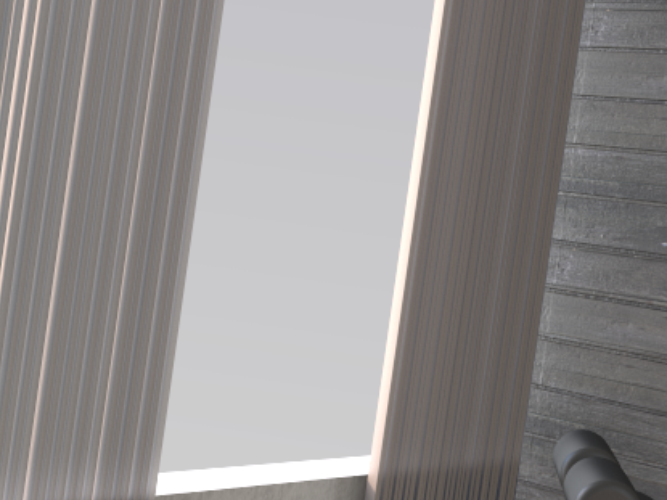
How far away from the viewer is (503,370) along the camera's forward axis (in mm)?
4599

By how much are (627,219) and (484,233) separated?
793mm

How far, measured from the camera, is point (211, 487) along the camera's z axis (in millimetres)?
3666

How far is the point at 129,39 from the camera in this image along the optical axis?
312 centimetres

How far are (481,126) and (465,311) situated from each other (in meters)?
0.56

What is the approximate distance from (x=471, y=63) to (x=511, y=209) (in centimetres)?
53

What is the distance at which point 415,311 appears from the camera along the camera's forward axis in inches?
163

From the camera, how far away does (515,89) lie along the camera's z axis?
174 inches

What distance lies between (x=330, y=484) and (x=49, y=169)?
1475 millimetres

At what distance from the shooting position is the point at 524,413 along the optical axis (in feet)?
15.6

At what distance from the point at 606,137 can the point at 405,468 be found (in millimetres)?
1178

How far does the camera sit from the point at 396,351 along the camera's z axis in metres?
4.10

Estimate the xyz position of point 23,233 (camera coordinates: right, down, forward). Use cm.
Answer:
(-65, -3, 294)

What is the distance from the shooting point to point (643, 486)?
3588mm

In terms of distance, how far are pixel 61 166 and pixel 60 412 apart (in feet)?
1.77

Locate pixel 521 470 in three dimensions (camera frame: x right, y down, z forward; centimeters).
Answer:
(48, 57, 378)

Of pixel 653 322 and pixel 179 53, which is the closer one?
pixel 179 53

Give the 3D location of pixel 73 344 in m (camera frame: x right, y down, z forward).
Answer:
(-0.57, 0.21, 3.07)

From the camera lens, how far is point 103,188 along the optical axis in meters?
3.08
